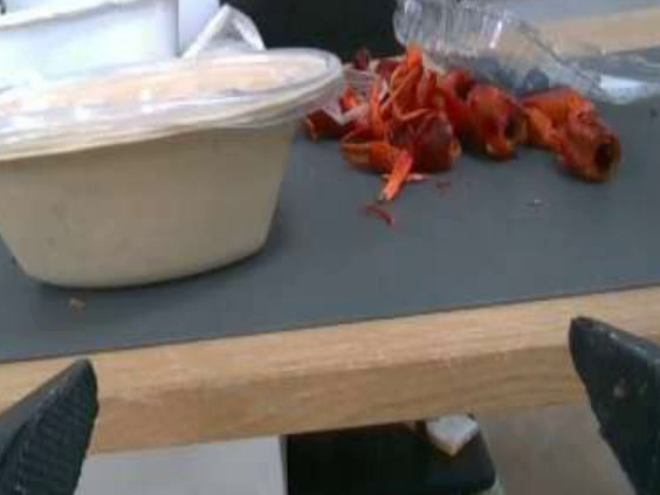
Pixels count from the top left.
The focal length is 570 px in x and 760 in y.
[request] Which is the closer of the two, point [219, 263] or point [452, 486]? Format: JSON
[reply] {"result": "point [219, 263]"}
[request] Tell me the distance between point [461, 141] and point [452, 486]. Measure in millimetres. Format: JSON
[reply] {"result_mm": 931}
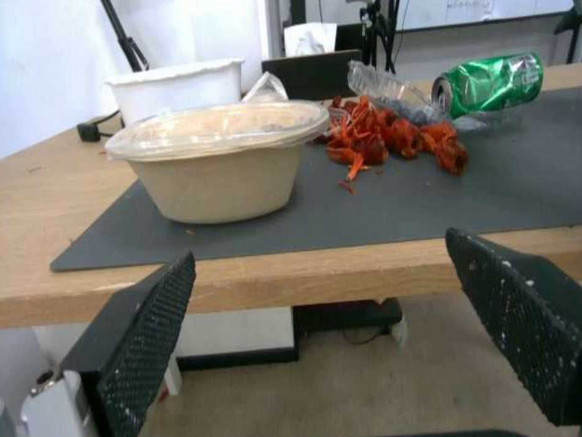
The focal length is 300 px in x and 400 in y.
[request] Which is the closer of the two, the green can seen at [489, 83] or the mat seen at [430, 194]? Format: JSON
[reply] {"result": "mat"}
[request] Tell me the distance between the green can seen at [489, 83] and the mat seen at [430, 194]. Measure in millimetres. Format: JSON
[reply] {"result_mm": 242}
